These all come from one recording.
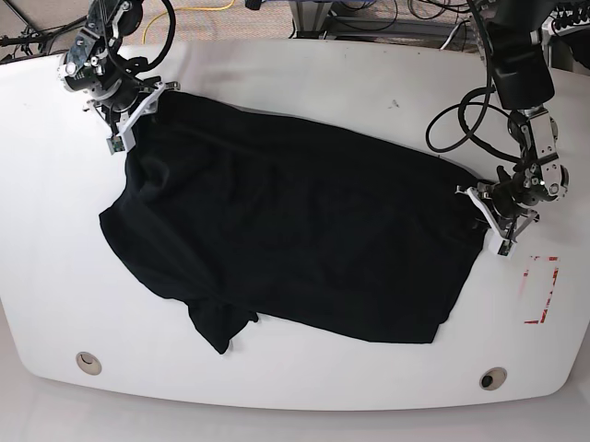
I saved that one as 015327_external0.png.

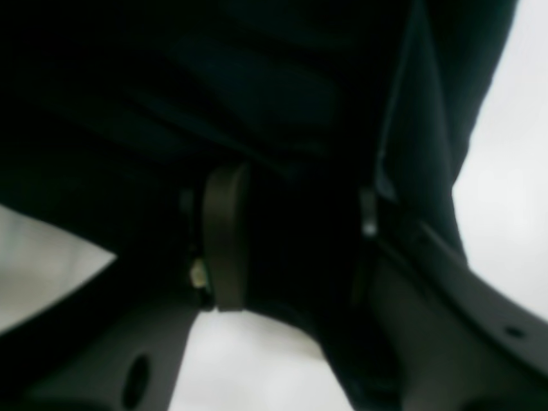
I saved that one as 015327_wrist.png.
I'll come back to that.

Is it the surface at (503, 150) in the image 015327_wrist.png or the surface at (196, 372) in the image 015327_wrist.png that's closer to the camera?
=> surface at (503, 150) in the image 015327_wrist.png
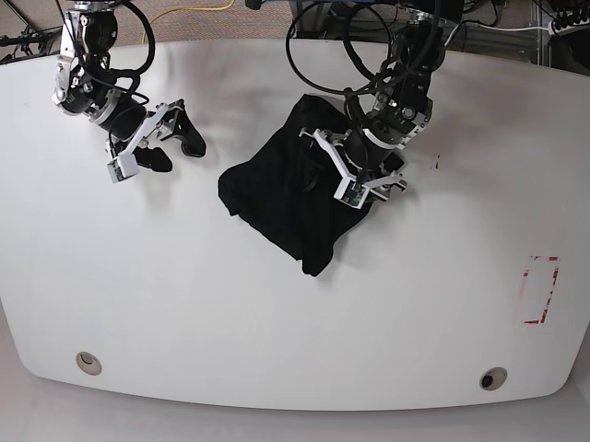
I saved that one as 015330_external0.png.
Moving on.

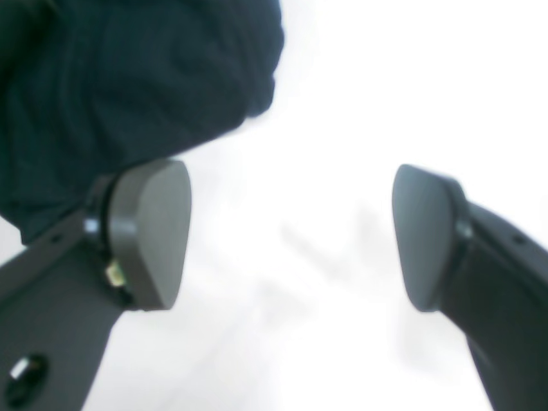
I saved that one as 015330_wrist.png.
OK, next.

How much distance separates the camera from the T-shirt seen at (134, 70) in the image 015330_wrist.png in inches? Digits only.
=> 10.0
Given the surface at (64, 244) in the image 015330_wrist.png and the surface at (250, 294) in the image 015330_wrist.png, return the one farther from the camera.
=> surface at (250, 294) in the image 015330_wrist.png
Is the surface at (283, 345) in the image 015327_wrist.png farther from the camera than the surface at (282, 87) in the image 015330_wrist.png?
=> no
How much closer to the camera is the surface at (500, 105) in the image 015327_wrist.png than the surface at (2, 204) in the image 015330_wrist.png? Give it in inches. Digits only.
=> 7.2
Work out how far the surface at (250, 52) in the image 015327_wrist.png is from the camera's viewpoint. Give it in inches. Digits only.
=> 4.2
